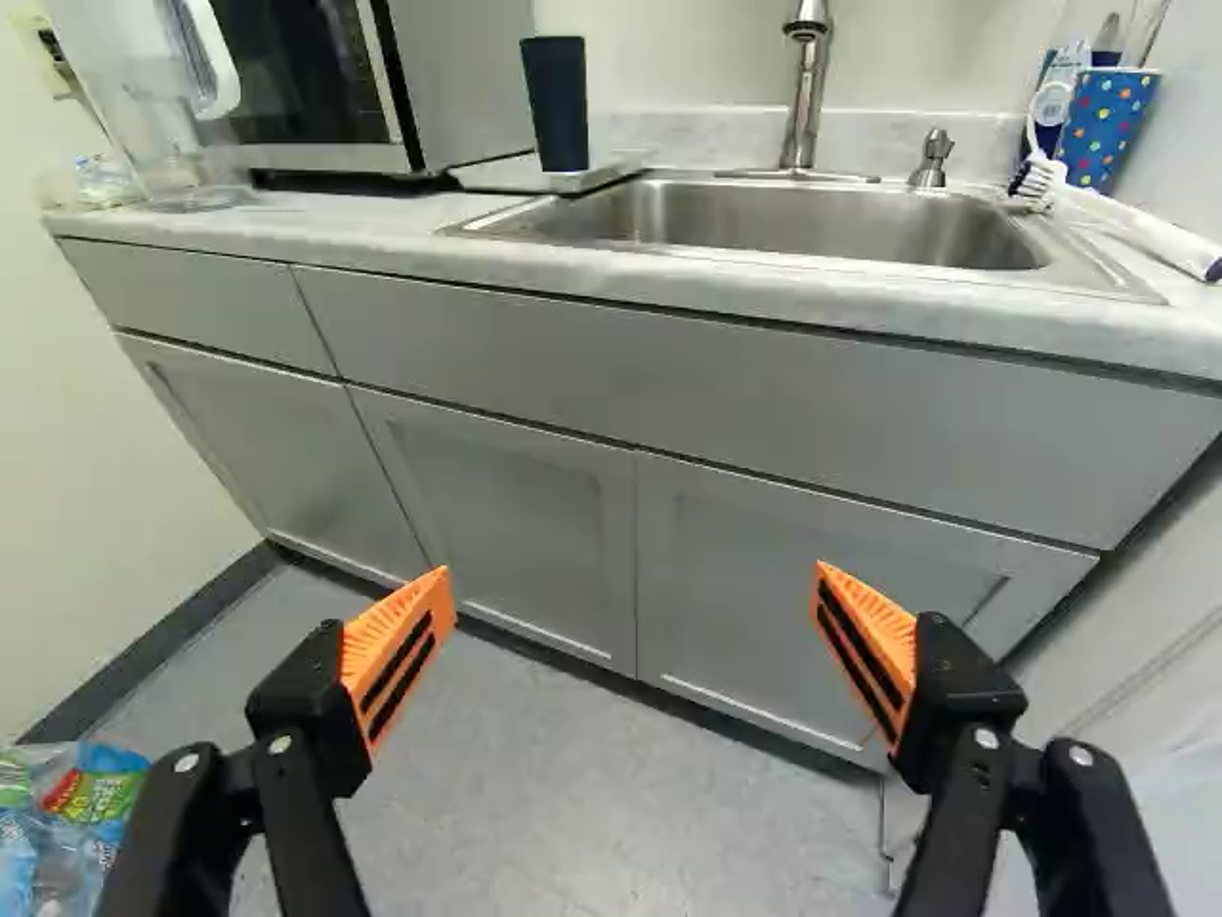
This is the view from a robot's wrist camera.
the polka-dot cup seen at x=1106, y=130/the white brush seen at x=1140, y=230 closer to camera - The white brush
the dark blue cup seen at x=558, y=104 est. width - 76 millimetres
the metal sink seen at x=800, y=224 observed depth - 726 millimetres
